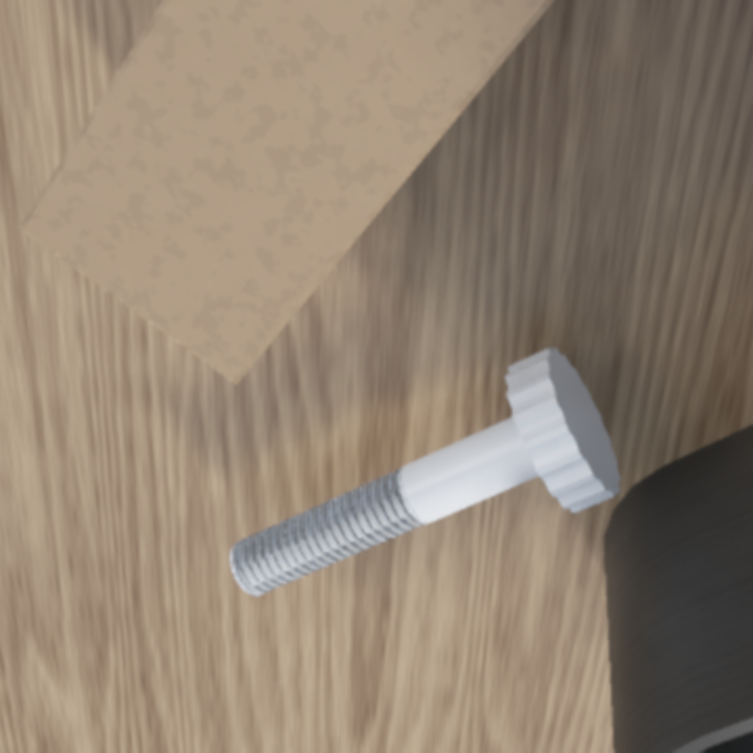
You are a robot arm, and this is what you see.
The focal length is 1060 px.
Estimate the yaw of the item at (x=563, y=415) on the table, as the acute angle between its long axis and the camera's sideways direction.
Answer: around 32°
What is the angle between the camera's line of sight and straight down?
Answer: around 29°
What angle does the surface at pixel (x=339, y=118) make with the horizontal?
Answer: around 0°
